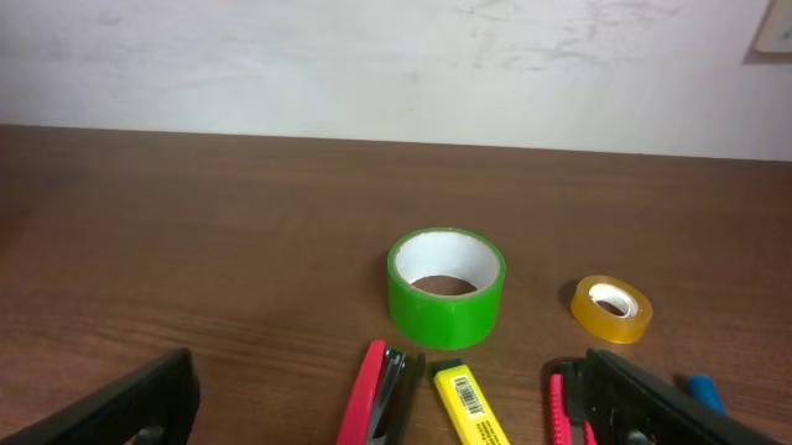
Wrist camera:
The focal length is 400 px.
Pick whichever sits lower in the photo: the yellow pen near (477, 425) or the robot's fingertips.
The yellow pen near (477, 425).
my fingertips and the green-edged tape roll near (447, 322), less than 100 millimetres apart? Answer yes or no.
No.
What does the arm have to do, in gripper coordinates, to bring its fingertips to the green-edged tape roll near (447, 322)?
37 millimetres right, then 109 millimetres down, then 154 millimetres forward.
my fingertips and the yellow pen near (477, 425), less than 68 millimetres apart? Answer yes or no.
No.
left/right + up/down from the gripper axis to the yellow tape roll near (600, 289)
168 millimetres right, then 114 millimetres down.
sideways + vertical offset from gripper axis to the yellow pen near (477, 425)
49 millimetres right, then 133 millimetres down.
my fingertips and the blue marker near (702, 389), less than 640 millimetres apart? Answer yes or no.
Yes.
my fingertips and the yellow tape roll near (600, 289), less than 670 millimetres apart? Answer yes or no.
Yes.
